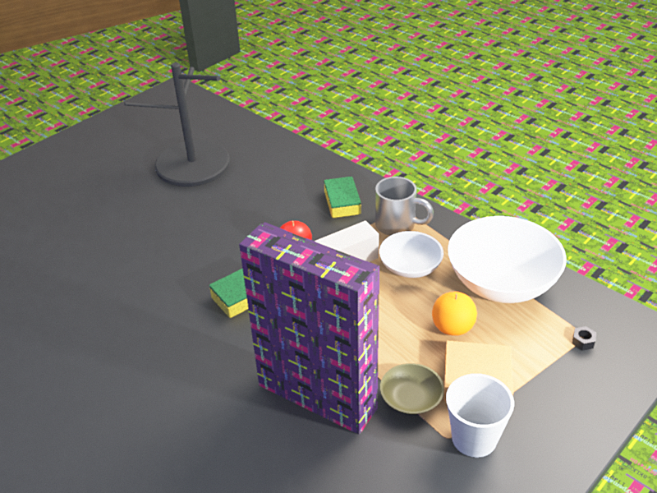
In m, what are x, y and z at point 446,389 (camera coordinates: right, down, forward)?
(0.168, 0.204, 1.108)

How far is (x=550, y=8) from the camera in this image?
13.877 feet

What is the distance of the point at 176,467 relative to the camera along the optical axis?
1.059 m

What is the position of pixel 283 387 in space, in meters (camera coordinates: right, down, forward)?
(-0.065, 0.203, 1.124)

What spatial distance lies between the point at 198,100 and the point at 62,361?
79.1 cm

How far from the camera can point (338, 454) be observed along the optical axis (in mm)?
1066

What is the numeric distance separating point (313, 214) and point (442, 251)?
272 mm

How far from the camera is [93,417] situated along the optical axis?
3.694 feet

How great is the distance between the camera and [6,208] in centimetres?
151.2

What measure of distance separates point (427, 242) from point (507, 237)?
138 millimetres

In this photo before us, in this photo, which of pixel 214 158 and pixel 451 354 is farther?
pixel 214 158

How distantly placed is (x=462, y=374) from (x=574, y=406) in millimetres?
165

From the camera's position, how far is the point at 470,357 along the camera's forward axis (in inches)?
45.11

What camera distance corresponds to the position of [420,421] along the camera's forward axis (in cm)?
110.2

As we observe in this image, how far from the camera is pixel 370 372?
104.2 cm

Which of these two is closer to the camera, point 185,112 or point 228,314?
point 228,314

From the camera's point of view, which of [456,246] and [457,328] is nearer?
[457,328]
